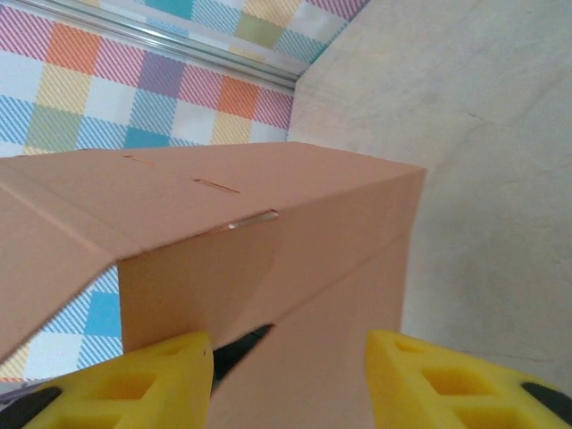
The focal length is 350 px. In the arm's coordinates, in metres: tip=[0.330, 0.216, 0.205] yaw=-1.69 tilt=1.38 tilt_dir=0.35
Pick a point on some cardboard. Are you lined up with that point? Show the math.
Cardboard: at (231, 240)
Spot straight below the gripper: right of the image
Offset right in the image ≈ 0.010 m (measured parallel to the ground, though from here the point appears left of the landing spot)
Offset up in the image ≈ 0.022 m
Image right, in the arm's axes = (cos(yaw), sin(yaw)) = (cos(-1.69), sin(-1.69)) = (-0.119, -0.993)
Image up, in the arm's axes = (-sin(yaw), cos(yaw)) = (0.993, -0.119)
Move = offset right * image right + offset up * image up = 0.010 * (-0.119, -0.993) + 0.022 * (0.993, -0.119) = (0.021, -0.013) m
Goal = tip + move = (0.330, 0.216) + (0.021, -0.013) = (0.351, 0.203) m
Length of the move = sqrt(0.021^2 + (-0.013)^2) = 0.025 m
Lined up (within 0.02 m)? 0.025 >= 0.02, so no
